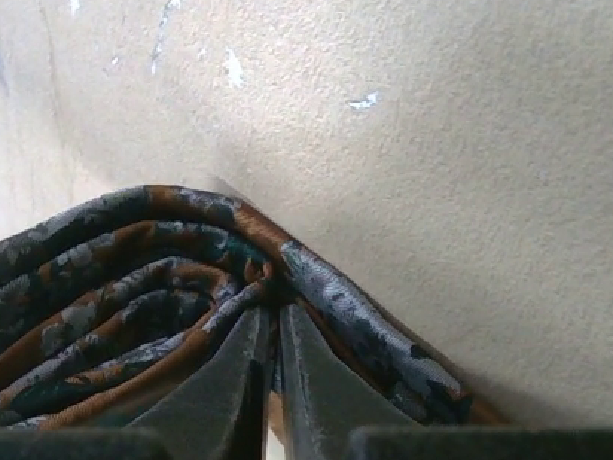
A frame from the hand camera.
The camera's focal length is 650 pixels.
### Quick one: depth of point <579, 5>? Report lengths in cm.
8.3

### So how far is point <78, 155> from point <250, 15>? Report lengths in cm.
11.3

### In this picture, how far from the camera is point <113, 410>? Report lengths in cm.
11.9

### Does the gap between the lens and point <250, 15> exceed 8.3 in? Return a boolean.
False

